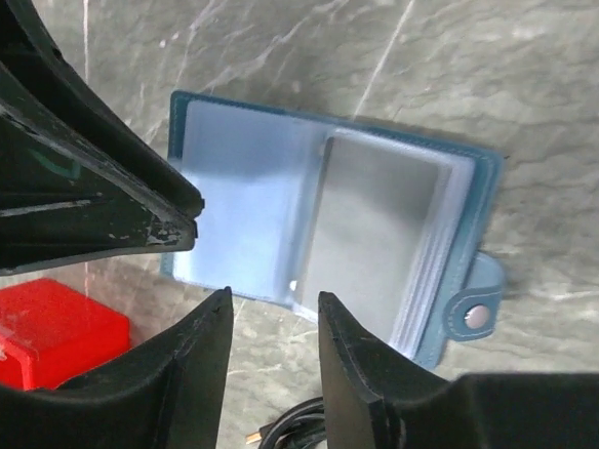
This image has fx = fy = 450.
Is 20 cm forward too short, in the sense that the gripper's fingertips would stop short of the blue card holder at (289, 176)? no
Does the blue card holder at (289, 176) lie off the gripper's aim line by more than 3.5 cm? no
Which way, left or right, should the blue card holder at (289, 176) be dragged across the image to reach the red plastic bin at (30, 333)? left
